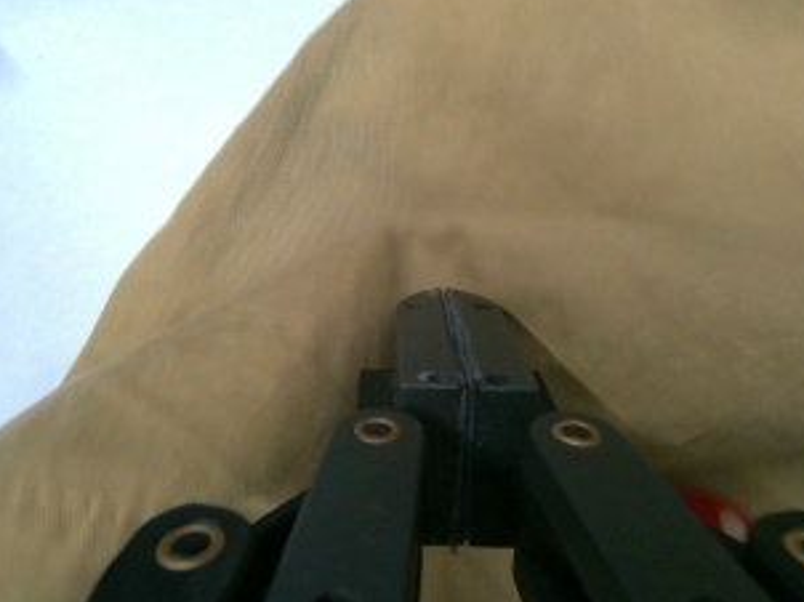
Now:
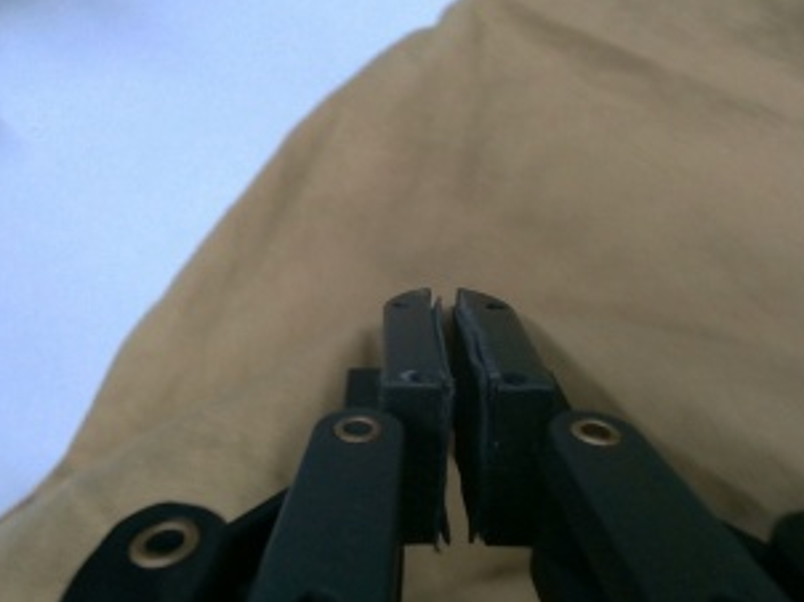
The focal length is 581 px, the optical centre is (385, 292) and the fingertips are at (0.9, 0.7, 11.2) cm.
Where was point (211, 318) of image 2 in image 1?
[218, 238]
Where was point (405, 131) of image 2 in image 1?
[432, 36]
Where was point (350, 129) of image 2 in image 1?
[371, 36]
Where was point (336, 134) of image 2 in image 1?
[356, 42]
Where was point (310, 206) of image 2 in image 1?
[326, 122]
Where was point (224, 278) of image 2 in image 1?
[233, 202]
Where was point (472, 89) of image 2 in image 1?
out of view
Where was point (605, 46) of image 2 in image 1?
out of view
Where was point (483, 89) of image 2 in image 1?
out of view
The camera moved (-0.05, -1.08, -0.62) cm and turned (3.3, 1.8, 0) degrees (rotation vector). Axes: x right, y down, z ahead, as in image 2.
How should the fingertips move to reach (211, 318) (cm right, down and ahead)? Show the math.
Same point in image 1: (218, 238)
Lens distortion: small
With the camera's turn undone = (218, 238) rotated by (-3.3, -1.8, 0) degrees = (199, 271)
Disparity in y = 271 - 318 = -47 px
Pixels from centre = 271 - 292 = -21 px
Depth = (focal length * move down - pixels from centre * move ahead) / disparity = (581 * (-1.08) - (-21) * (-0.62)) / (-47) = (-627.48 - 13.02) / (-47) = -640.5 / (-47) = 13.6 cm
Right of the camera = (x - centre x) * depth / focal length = (211 - 385) * 13.6 / 581 = -4.1 cm
Down from the camera = (y - centre y) * depth / focal length = (318 - 292) * 13.6 / 581 = 0.6 cm
Offset = (right, down, depth) - fingertips = (-4.1, 0.6, 13.6) - (0.9, 0.7, 11.2) = (-5.0, -0.1, 2.4) cm
Between the fingers? no
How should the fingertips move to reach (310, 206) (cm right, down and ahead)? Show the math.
Same point in image 1: (326, 122)
Lens distortion: small
With the camera's turn undone = (326, 122) rotated by (-3.3, -1.8, 0) degrees = (309, 157)
Disparity in y = 157 - 206 = -49 px
Pixels from centre = 157 - 292 = -135 px
Depth = (focal length * move down - pixels from centre * move ahead) / disparity = (581 * (-1.08) - (-135) * (-0.62)) / (-49) = (-627.48 - 83.7) / (-49) = -711.18 / (-49) = 14.5 cm
Right of the camera = (x - centre x) * depth / focal length = (310 - 385) * 14.5 / 581 = -1.9 cm
Down from the camera = (y - centre y) * depth / focal length = (206 - 292) * 14.5 / 581 = -2.1 cm
Offset = (right, down, depth) - fingertips = (-1.9, -2.1, 14.5) - (0.9, 0.7, 11.2) = (-2.8, -2.8, 3.3) cm
Between the fingers? no
